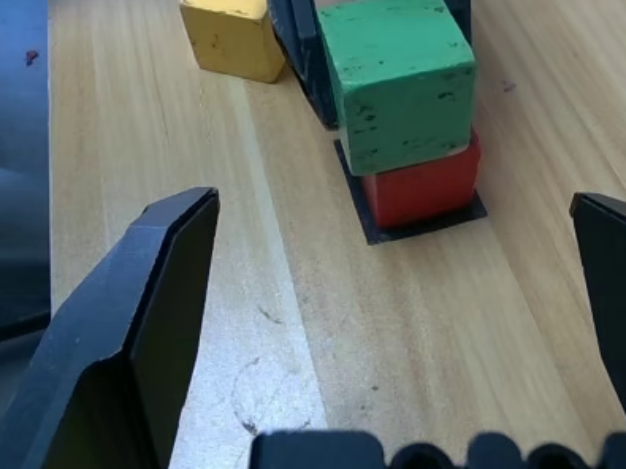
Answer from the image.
What distance separates the red block at [422, 189] from the camera? Answer in a sentence.
It's about 225 mm away.
Which is further into the scene, the green block at [396, 78] or the surface at [482, 187]? Tell me briefly.
The surface at [482, 187], by depth.
What's the distance to the surface at [72, 343] from the camera position? Tell me briefly.
Looks like 84 mm.
Estimate the camera's range to the surface at [298, 8]. Answer in a sentence.
The depth is 200 mm.
Depth to the surface at [431, 403], please. Tell me briefly.
About 212 mm from the camera.
